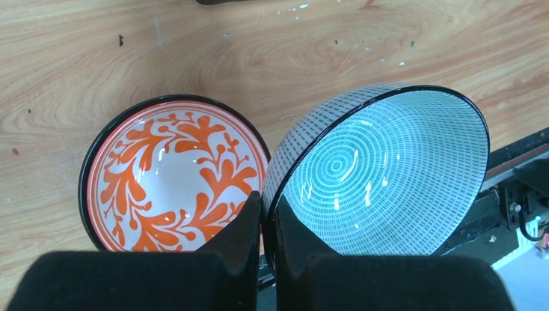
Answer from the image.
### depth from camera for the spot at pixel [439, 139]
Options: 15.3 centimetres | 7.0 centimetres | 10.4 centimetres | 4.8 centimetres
15.3 centimetres

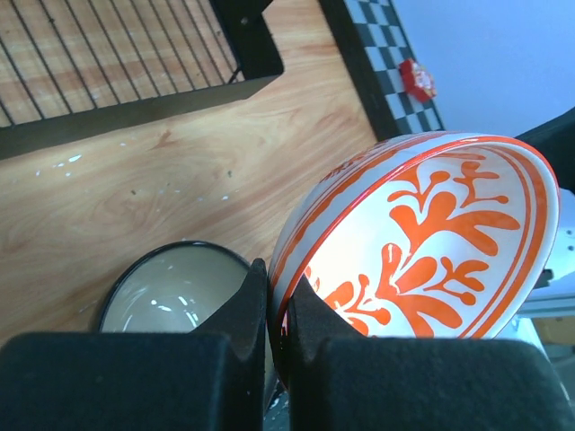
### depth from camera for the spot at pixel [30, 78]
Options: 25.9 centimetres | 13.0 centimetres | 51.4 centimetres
25.9 centimetres

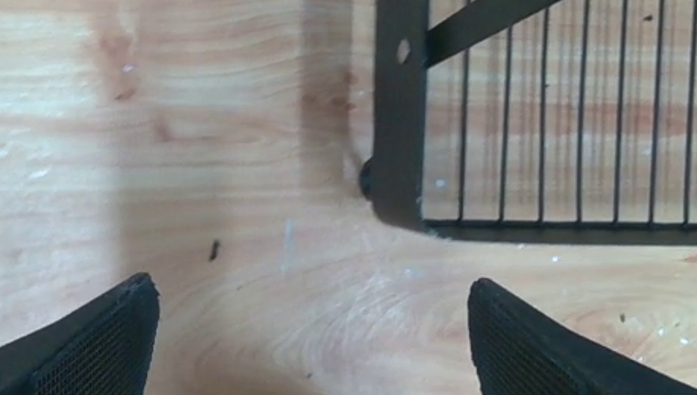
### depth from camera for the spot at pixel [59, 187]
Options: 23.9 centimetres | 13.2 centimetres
23.9 centimetres

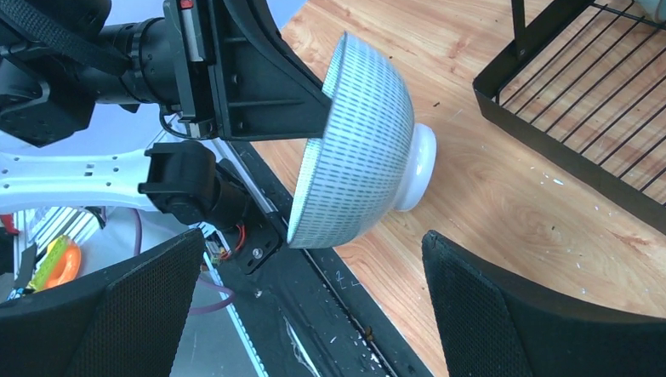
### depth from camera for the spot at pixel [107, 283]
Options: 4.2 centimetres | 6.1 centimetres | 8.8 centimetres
8.8 centimetres

